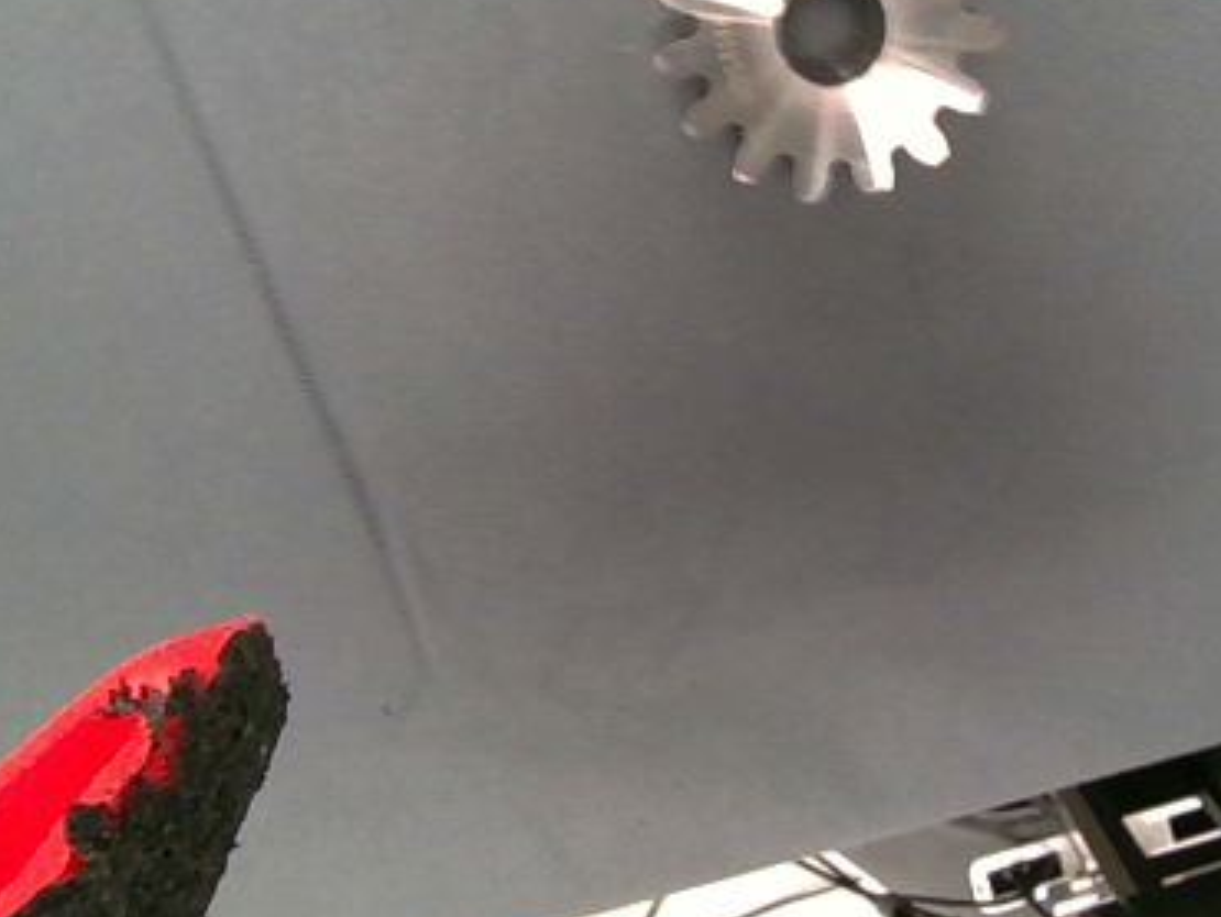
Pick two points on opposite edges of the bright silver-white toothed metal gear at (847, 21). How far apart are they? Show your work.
True span ≈ 4.4 cm
Endpoints: (697, 21), (991, 21)
Apparent span = 991 − 697 = 294 px
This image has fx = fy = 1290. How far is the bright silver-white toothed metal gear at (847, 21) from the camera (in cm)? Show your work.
Distance from the camera = focal length × true span / apparent span = 1290 × 4.4 / 294 = 19.3 cm
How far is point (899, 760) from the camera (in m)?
0.282
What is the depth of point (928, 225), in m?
0.236
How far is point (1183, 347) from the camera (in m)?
0.252
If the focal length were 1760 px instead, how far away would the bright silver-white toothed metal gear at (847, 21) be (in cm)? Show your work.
Distance from the camera = focal length × true span / apparent span = 1760 × 4.4 / 294 = 26.3 cm
